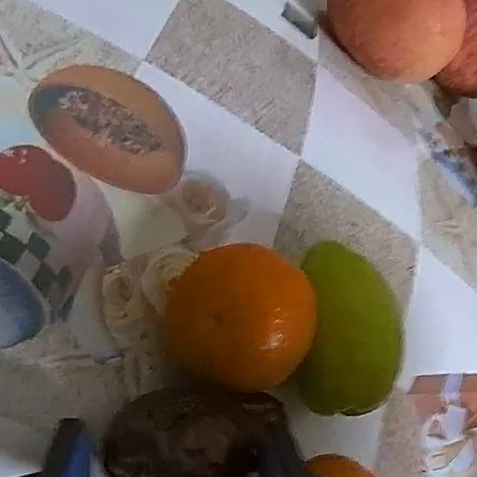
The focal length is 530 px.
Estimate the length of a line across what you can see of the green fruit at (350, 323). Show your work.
Physical size ≈ 4.8 cm
Opposite edges: (345, 414), (355, 252)
Size in pixels = √((355 - 345)² + (414 - 252)²) = 162 px
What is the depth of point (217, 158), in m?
0.172
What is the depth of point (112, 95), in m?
0.161
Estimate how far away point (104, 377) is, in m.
0.138
